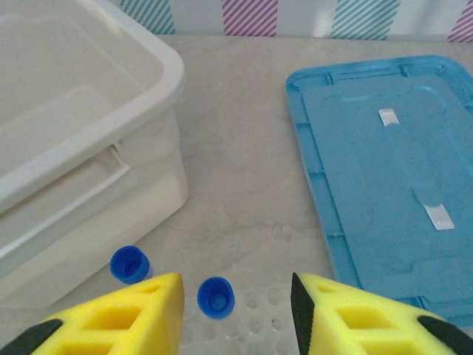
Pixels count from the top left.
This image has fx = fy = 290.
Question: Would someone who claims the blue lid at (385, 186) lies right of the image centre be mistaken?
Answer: no

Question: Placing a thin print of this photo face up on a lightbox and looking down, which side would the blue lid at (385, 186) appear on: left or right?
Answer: right

